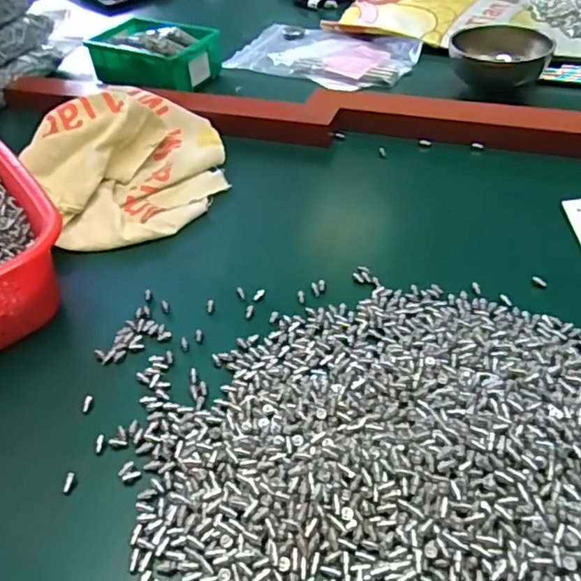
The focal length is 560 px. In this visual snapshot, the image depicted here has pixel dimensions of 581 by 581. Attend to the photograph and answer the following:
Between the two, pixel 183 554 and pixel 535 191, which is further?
pixel 535 191

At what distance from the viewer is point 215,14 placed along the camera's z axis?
1006 mm

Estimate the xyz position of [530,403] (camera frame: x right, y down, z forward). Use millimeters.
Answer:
(133, 63, 308)

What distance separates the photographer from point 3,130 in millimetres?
676

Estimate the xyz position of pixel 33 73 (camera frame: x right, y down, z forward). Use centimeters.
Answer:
(-32.7, -27.6, 70.7)

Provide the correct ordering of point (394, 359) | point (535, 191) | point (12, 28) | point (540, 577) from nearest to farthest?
1. point (540, 577)
2. point (394, 359)
3. point (535, 191)
4. point (12, 28)

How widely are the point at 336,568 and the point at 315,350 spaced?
135 millimetres

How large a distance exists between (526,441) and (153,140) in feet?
1.392

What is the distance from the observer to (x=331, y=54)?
0.704 meters

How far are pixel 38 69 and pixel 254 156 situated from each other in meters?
0.366

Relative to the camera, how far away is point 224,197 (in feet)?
1.631

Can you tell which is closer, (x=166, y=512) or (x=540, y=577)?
(x=540, y=577)

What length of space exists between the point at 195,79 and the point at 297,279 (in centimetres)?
38.5

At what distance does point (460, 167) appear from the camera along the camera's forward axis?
1.716 feet

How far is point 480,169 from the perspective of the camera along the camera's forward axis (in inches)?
20.52

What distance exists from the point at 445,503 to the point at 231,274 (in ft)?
0.735

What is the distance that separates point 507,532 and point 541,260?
0.729 ft

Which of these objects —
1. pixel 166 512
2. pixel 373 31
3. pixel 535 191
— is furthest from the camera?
pixel 373 31

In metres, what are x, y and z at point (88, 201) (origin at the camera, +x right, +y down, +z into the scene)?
(-0.172, -0.076, 0.473)

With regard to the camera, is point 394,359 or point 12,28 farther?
point 12,28

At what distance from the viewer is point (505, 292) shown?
0.389m

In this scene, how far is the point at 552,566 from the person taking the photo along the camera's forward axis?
0.836ft

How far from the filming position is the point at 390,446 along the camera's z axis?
0.294 m
